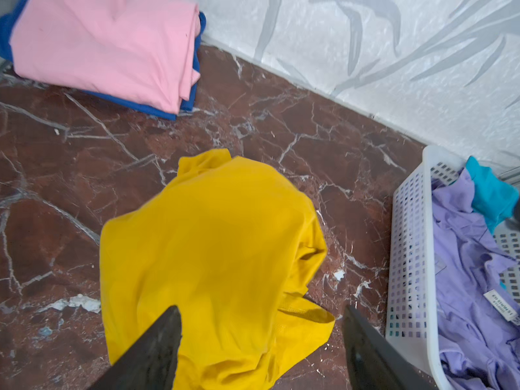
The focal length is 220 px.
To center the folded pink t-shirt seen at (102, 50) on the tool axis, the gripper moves 223 mm to the left and 120 mm up.
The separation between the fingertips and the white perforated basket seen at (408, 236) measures 349 mm.
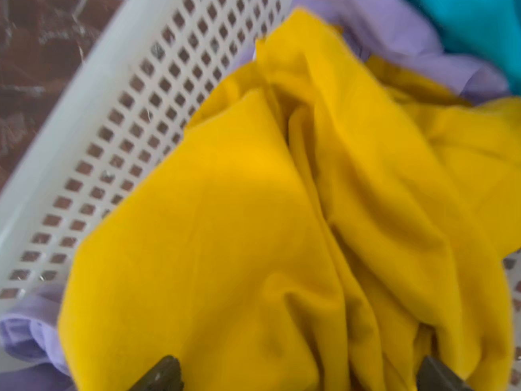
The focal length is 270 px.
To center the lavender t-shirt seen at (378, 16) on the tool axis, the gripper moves 48 mm to the right and 113 mm up.
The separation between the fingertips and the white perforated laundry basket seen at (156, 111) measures 156 mm.
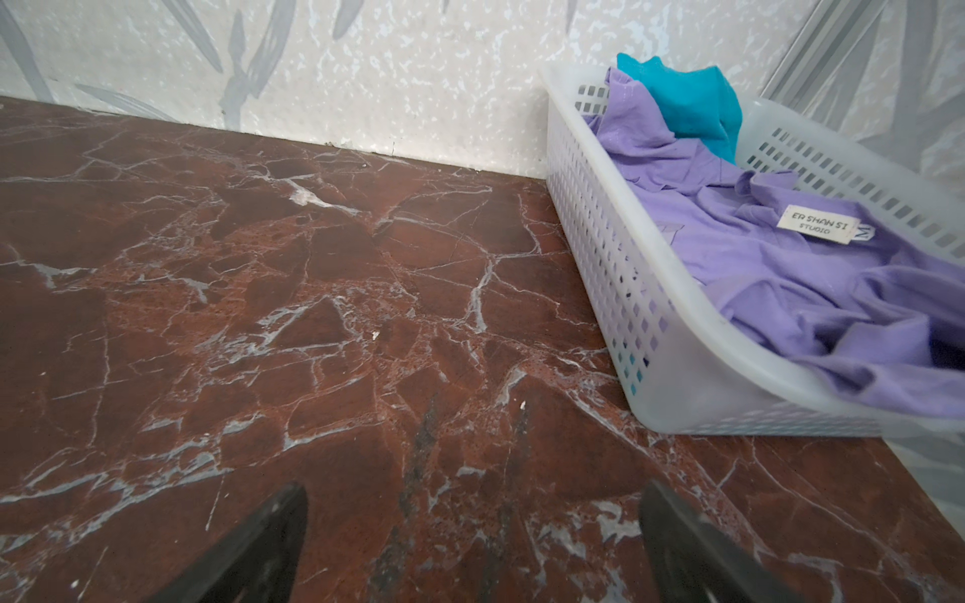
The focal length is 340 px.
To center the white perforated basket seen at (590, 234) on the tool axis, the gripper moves 89 mm to the right and 20 mm up.
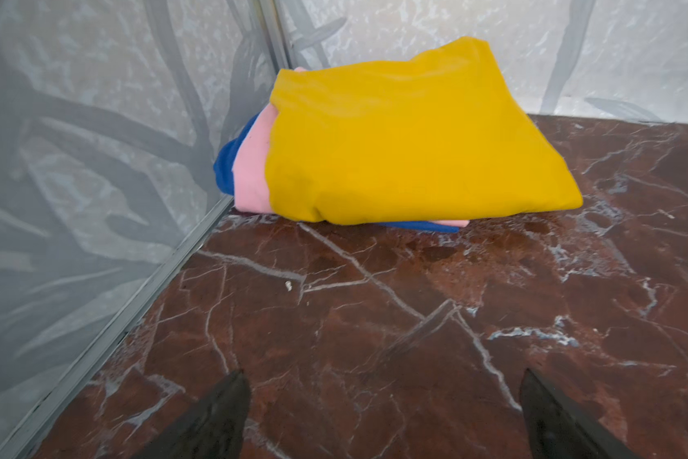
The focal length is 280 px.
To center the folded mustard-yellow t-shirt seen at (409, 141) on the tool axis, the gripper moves 23 mm to the right and 49 mm up.
